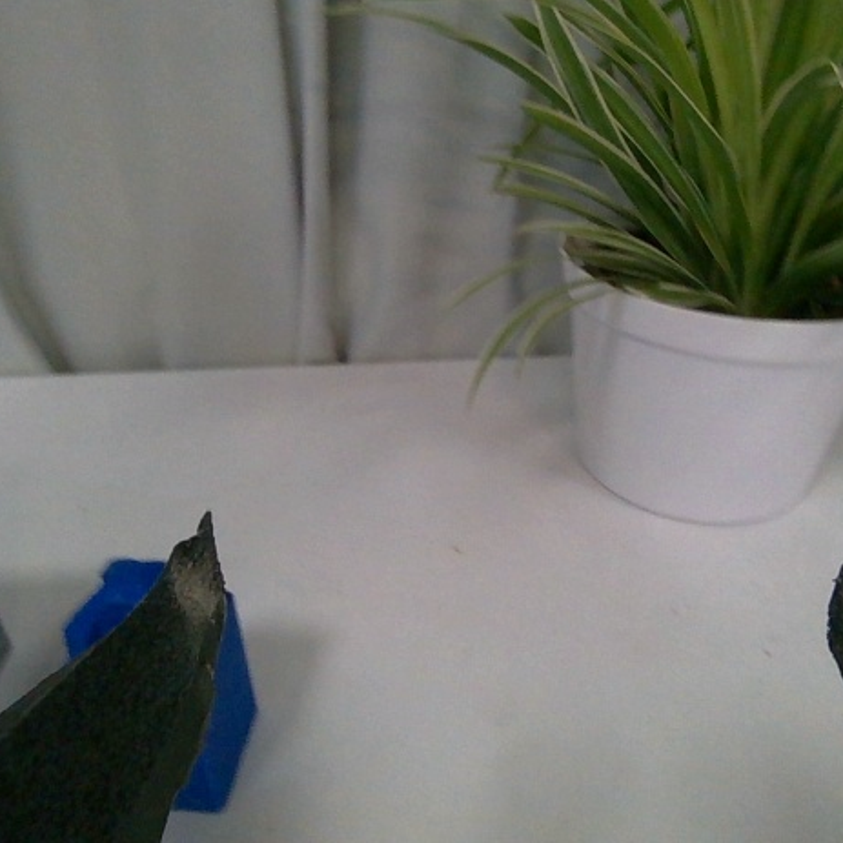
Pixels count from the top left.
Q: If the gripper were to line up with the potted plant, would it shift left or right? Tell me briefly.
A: My answer: right.
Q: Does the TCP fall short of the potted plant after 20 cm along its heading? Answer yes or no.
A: Yes.
